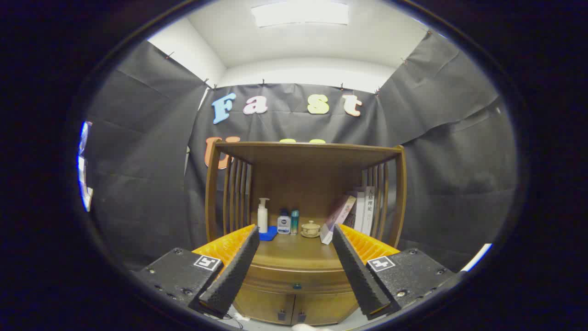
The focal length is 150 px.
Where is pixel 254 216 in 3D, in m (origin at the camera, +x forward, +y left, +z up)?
(0.667, 0.213, -0.271)

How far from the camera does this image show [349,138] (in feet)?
3.770

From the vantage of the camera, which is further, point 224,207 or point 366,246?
point 224,207

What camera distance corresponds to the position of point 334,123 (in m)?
1.173

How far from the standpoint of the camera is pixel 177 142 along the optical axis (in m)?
0.870

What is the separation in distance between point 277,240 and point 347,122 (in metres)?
1.136

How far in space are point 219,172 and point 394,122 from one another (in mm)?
1489

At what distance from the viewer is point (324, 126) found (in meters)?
1.179

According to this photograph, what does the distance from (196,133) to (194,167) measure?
35.2cm

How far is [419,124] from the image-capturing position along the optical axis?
68.8cm

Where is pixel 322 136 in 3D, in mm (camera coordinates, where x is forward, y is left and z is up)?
(1158, -197, 292)

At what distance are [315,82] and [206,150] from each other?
1474 millimetres

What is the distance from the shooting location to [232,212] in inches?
18.83

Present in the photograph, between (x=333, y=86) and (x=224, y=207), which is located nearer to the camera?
(x=224, y=207)

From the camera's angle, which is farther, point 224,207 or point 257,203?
point 257,203

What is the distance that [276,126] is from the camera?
118.8cm

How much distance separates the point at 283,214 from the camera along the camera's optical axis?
63.2cm

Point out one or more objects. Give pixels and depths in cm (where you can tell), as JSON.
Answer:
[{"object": "wooden cabinet", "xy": [303, 184], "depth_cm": 68.6}, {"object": "saucer", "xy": [311, 235], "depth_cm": 57.1}, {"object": "blue cloth", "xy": [268, 234], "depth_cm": 54.5}, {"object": "countertop", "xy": [294, 252], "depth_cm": 42.6}, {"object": "white pump bottle", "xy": [262, 215], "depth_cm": 59.5}, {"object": "small dark knob", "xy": [297, 286]}]
